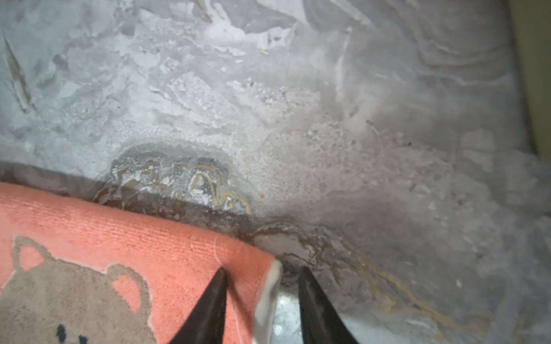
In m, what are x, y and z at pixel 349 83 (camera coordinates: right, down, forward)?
(0.039, -0.036, 0.087)

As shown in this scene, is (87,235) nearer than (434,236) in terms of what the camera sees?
No

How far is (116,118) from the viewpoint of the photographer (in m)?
0.118

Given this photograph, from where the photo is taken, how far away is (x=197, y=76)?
10.4 centimetres

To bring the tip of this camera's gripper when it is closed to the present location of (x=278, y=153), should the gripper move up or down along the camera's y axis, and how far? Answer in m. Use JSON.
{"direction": "up", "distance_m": 0.058}

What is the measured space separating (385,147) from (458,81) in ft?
0.116

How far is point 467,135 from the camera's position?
7.9cm

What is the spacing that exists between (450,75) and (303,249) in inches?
3.72

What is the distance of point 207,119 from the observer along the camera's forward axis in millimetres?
104

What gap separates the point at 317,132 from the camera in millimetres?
92

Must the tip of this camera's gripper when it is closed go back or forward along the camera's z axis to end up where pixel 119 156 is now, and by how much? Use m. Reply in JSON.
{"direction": "forward", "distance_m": 0.025}

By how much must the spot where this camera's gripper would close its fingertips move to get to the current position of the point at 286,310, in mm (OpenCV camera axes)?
(13, 19, 7)

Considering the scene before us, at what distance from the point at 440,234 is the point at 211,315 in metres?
0.098

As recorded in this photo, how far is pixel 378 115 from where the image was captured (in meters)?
0.085

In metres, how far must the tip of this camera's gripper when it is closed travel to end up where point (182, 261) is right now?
0.041

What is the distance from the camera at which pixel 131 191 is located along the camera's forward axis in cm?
11.9

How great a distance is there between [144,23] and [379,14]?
0.398 ft

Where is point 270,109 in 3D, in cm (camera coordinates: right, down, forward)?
(0.3, -2.7, 9.6)

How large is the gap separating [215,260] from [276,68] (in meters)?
0.093

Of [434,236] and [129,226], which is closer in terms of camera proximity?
[434,236]

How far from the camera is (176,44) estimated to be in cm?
10.6

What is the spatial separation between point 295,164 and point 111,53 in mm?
126

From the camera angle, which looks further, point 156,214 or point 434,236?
point 156,214

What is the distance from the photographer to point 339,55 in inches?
3.44

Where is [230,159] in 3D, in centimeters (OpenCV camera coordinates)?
(-1.8, -0.5, 10.3)
